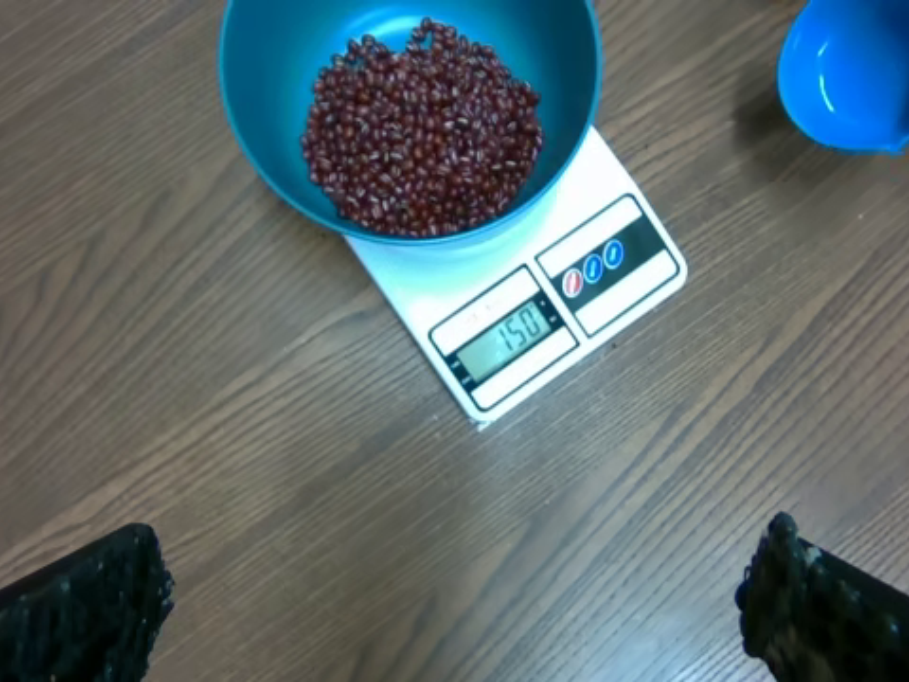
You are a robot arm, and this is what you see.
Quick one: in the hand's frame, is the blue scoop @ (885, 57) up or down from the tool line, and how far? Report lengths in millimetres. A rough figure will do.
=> up by 66 millimeters
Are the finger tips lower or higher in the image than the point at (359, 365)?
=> lower
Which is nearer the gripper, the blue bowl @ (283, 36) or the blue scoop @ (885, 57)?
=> the blue bowl
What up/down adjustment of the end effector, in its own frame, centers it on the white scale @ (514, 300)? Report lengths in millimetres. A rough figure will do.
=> down by 58 millimeters
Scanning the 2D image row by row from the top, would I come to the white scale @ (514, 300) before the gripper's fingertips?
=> yes
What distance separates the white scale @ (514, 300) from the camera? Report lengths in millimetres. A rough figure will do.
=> approximately 345 millimeters
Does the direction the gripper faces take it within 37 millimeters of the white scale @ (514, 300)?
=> no
